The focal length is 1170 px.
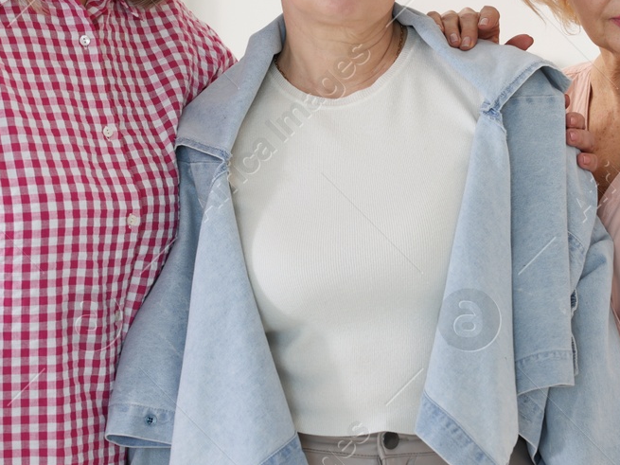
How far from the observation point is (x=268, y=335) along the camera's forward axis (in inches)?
57.0

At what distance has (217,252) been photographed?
1420 mm

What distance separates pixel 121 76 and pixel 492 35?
490 millimetres

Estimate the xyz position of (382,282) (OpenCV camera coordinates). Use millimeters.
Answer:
(86, 59, 1402)

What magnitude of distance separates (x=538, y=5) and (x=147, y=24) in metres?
0.65

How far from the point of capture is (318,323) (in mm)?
1418

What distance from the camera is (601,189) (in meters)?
1.60

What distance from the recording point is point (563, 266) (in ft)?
4.67

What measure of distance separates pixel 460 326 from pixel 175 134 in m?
0.44

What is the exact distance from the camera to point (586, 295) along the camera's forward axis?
4.77 ft

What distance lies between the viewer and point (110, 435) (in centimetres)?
142

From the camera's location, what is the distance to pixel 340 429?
4.59ft

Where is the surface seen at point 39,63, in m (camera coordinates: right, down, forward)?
(-0.32, -0.20, 1.38)

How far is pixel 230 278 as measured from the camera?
4.61 ft

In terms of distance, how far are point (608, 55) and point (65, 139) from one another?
81cm

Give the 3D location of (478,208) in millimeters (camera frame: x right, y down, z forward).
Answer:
(196, -28, 1372)

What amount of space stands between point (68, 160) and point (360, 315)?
390 mm

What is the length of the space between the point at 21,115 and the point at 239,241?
301 millimetres
